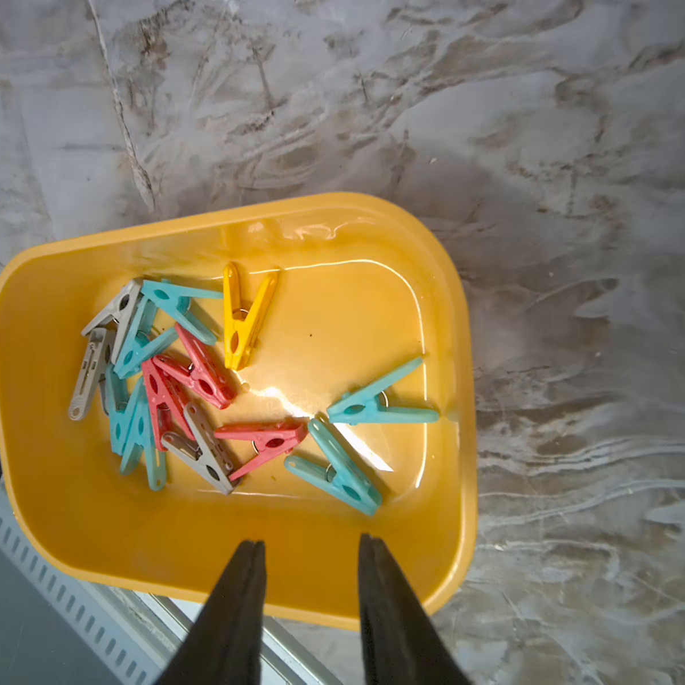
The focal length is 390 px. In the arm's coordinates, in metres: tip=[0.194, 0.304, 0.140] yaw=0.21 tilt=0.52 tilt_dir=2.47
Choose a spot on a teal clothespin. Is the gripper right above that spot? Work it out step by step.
Teal clothespin: pixel (361, 407)
Where the gripper would land: (391, 425)
Error right in the picture ≈ -0.014 m
Error up in the picture ≈ 0.009 m
Picture right, in the arm's axes = (cos(yaw), sin(yaw)) = (cos(0.21), sin(0.21)) = (0.978, 0.208)
Picture up, in the arm's axes = (-sin(yaw), cos(yaw)) = (-0.208, 0.978)
Move = error right × picture right + error up × picture up = -0.014 × (0.978, 0.208) + 0.009 × (-0.208, 0.978) = (-0.016, 0.006) m
Target = tip + move = (0.194, 0.304) + (-0.016, 0.006) = (0.178, 0.310) m
Distance to move = √((-0.016)² + 0.006²) = 0.017 m
Lined up (within 0.02 m)? 0.017 < 0.02, so yes
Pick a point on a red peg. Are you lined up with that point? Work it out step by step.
Red peg: pixel (277, 438)
Where the gripper would land: (391, 425)
Error right in the picture ≈ -0.064 m
Error up in the picture ≈ -0.012 m
Picture right, in the arm's axes = (cos(yaw), sin(yaw)) = (cos(0.21), sin(0.21)) = (0.978, 0.208)
Picture up, in the arm's axes = (-sin(yaw), cos(yaw)) = (-0.208, 0.978)
Move = error right × picture right + error up × picture up = -0.064 × (0.978, 0.208) + (-0.012) × (-0.208, 0.978) = (-0.060, -0.025) m
Target = tip + move = (0.194, 0.304) + (-0.060, -0.025) = (0.134, 0.279) m
Distance to move = √((-0.060)² + (-0.025)²) = 0.065 m
Lined up (within 0.02 m)? 0.065 ≥ 0.02, so no
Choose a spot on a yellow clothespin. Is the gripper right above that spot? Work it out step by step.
Yellow clothespin: pixel (242, 322)
Where the gripper would land: (391, 425)
Error right in the picture ≈ -0.081 m
Error up in the picture ≈ 0.051 m
Picture right, in the arm's axes = (cos(yaw), sin(yaw)) = (cos(0.21), sin(0.21)) = (0.978, 0.208)
Picture up, in the arm's axes = (-sin(yaw), cos(yaw)) = (-0.208, 0.978)
Move = error right × picture right + error up × picture up = -0.081 × (0.978, 0.208) + 0.051 × (-0.208, 0.978) = (-0.090, 0.033) m
Target = tip + move = (0.194, 0.304) + (-0.090, 0.033) = (0.104, 0.337) m
Distance to move = √((-0.090)² + 0.033²) = 0.096 m
Lined up (within 0.02 m)? 0.096 ≥ 0.02, so no
